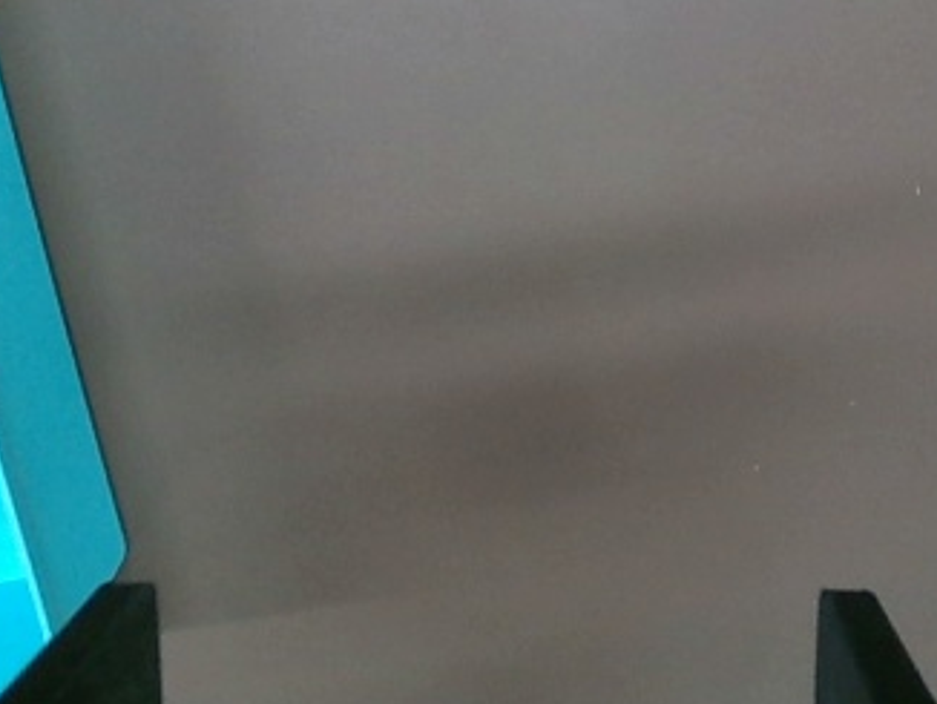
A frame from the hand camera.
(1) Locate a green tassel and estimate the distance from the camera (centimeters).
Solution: Can't see any green tassel.
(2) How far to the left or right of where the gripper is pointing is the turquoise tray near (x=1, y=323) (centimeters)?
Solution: left by 23.2
